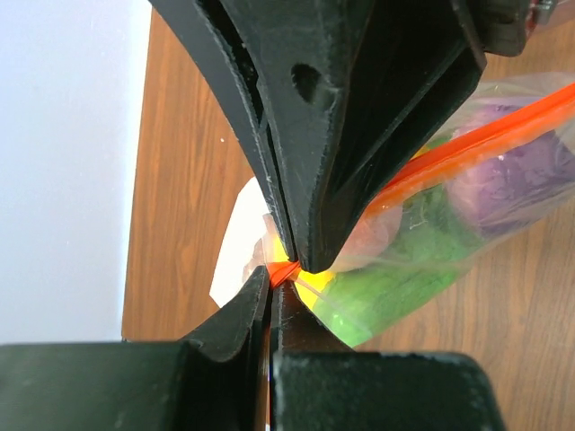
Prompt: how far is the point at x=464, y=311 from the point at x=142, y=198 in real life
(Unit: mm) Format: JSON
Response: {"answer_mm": 541}

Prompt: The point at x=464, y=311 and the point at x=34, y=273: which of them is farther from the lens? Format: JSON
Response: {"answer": "point at x=34, y=273"}

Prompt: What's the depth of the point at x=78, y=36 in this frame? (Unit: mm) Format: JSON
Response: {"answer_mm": 534}

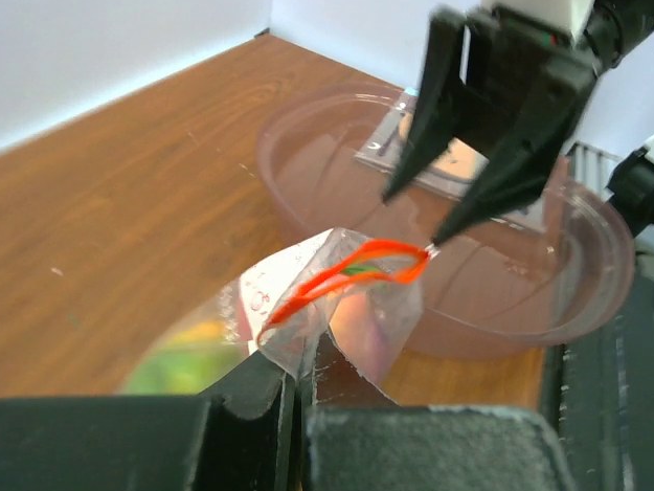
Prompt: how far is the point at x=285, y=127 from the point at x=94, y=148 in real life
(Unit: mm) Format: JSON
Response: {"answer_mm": 271}

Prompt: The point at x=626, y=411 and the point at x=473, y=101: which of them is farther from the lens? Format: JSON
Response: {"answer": "point at x=626, y=411"}

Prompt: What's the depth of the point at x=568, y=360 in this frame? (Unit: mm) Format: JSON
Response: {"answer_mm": 452}

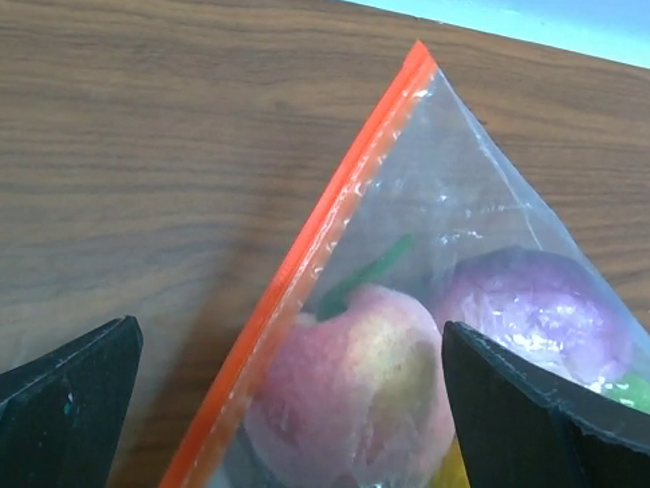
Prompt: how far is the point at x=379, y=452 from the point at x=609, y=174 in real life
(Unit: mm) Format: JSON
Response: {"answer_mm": 255}

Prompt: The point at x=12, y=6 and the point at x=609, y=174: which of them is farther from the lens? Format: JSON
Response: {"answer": "point at x=609, y=174"}

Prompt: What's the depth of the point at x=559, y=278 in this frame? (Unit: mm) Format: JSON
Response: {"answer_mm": 172}

